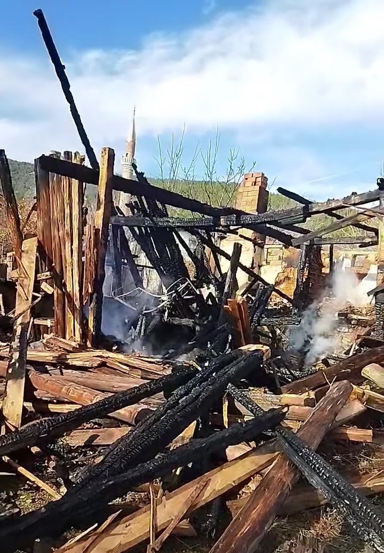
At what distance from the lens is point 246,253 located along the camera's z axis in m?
14.2

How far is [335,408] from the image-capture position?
472 cm

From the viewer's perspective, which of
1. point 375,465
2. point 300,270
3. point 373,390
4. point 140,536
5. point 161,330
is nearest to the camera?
point 140,536

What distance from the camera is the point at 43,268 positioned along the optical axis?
611 centimetres

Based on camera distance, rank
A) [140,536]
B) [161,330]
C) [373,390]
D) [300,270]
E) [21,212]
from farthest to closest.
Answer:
[21,212]
[300,270]
[161,330]
[373,390]
[140,536]

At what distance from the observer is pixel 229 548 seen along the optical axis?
2.92 metres

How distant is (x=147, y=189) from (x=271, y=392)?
3.44 metres

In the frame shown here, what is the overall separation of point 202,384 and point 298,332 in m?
5.09

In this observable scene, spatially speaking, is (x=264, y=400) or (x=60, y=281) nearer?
(x=264, y=400)

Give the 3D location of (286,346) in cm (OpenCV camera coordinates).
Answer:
(182, 136, 909)

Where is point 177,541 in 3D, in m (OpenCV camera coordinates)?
(-0.11, 2.01, 3.57)

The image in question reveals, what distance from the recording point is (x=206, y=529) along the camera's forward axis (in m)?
3.73

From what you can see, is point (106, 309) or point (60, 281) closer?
point (60, 281)

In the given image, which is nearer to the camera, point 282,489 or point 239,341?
point 282,489

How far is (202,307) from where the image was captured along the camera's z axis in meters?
8.78

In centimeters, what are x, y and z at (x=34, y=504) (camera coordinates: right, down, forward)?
(-137, 198, 409)

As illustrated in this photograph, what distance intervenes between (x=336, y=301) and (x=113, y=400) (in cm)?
811

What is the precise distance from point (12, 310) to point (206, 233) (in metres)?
3.83

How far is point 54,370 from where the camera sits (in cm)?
552

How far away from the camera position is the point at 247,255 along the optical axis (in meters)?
14.2

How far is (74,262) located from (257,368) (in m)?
2.67

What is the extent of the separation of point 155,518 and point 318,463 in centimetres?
134

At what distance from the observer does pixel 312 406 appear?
4.86 metres
